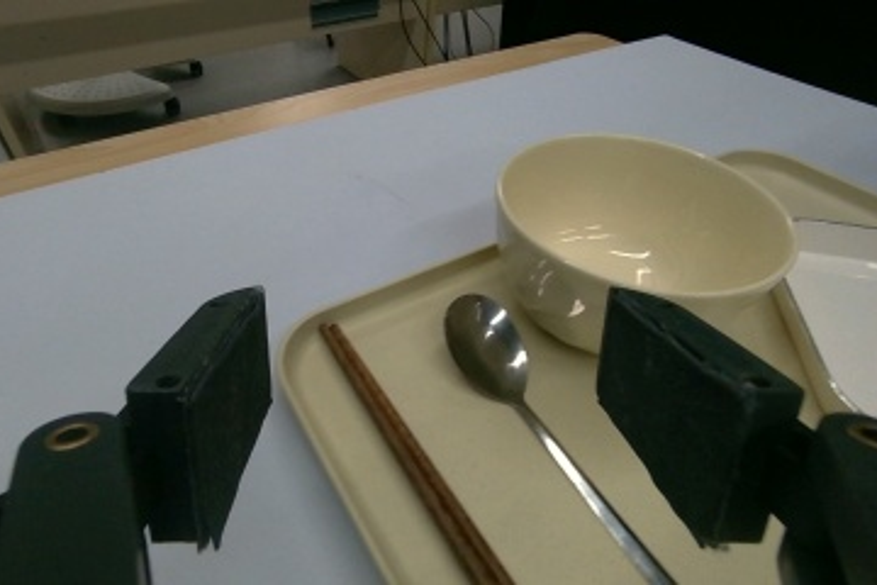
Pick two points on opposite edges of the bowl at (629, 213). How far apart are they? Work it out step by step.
Actual span ≈ 12.1 cm
Edges: (504, 265), (767, 194)
Span in pixels = √((767 − 504)² + (265 − 194)²) = 272 px
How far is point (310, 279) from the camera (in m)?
0.286
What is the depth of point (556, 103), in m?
0.452
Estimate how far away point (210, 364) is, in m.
0.075
